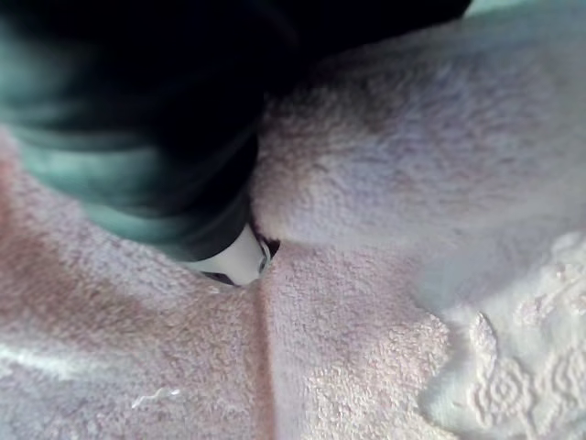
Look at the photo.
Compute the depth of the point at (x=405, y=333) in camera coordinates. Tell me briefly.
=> Approximately 12.6 cm.
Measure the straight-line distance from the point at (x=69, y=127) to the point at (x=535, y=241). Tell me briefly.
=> roughly 19.9 cm
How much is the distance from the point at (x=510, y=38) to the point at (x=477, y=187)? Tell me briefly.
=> roughly 5.5 cm
